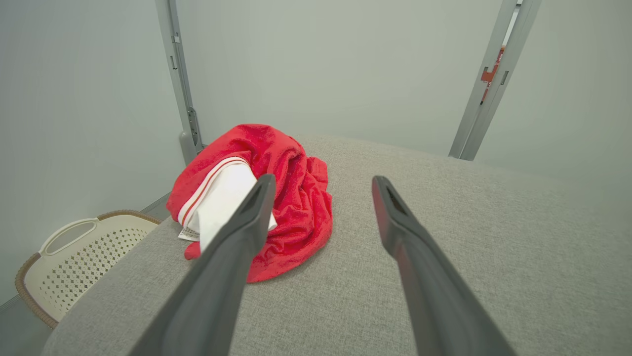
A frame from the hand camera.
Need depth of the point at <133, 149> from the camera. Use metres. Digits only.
0.610
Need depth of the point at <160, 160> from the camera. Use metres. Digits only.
0.695
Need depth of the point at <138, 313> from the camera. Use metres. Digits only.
0.196
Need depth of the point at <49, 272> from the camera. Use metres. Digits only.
0.473
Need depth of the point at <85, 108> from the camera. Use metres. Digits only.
0.490
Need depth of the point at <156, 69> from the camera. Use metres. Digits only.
0.613
